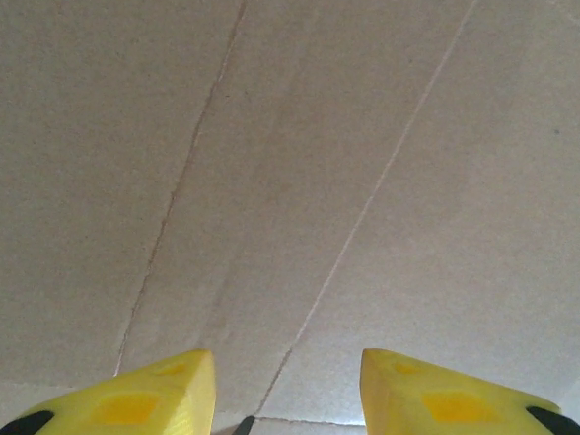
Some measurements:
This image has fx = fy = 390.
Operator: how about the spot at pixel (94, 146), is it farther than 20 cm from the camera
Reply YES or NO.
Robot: NO
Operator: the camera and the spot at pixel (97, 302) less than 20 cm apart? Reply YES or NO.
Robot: YES
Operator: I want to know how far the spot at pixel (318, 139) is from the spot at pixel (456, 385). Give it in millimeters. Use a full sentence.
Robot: distance from the spot at pixel (318, 139) to the spot at pixel (456, 385) is roughly 69 mm
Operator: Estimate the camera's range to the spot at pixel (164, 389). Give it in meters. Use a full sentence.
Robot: The camera sees the spot at pixel (164, 389) at a depth of 0.069 m.
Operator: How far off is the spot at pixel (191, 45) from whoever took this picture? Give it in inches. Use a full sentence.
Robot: Measured from the camera, the spot at pixel (191, 45) is 3.6 in away.
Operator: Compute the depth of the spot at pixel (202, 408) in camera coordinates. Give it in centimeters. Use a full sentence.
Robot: Along the camera's viewing axis, the spot at pixel (202, 408) is 8.0 cm out.
